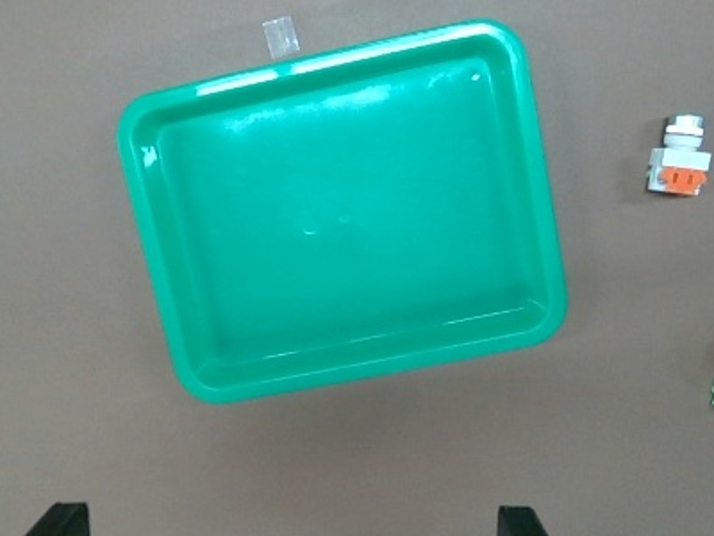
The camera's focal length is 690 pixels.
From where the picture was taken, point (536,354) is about 602 mm away.
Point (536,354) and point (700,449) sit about 172 mm from each other.
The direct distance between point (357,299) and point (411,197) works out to 97 mm.
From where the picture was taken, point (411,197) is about 573 mm away.
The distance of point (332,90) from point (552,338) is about 280 mm.
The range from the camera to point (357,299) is 592 mm.
